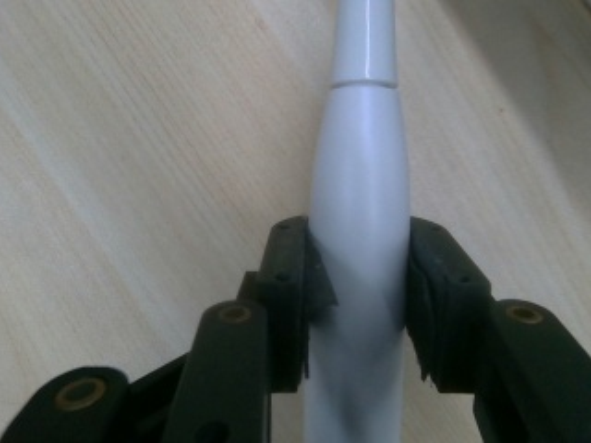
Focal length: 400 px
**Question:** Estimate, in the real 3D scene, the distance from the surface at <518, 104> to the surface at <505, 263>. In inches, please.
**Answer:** about 2.0 inches

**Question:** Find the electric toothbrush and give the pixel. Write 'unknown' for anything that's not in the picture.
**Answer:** <361, 194>

